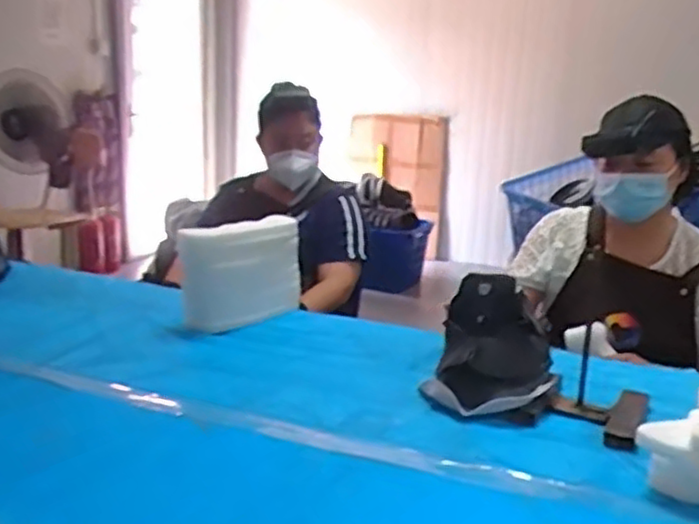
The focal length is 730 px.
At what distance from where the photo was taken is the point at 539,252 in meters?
1.59

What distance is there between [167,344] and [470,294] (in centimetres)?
59.1

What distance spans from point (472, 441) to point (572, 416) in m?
0.18

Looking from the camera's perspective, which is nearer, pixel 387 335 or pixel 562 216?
pixel 387 335

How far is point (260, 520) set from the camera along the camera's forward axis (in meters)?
0.81

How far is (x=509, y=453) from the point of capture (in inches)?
36.99

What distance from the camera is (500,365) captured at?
1.09 meters

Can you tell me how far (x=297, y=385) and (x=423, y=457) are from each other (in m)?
0.30

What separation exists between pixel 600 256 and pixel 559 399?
55.9cm

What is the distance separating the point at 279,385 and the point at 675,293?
2.755 ft

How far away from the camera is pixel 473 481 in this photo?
2.876 feet

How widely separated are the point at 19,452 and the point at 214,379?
0.36m

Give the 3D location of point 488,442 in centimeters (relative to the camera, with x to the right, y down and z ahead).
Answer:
(18.4, 23.9, 96.4)

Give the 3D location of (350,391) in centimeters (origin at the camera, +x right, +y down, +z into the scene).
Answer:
(0.2, 20.4, 114.7)

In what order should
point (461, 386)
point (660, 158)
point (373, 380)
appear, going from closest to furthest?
point (461, 386) → point (373, 380) → point (660, 158)

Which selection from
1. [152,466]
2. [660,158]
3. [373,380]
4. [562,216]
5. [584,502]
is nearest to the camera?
[584,502]

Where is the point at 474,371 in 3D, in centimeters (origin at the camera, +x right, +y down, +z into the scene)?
(18.3, 16.0, 106.5)

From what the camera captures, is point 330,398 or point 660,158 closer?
point 330,398

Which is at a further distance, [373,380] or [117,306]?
[117,306]

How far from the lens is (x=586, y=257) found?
5.139 feet

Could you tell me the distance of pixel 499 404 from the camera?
1034mm

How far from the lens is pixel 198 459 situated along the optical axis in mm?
951

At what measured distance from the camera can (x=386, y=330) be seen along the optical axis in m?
1.46
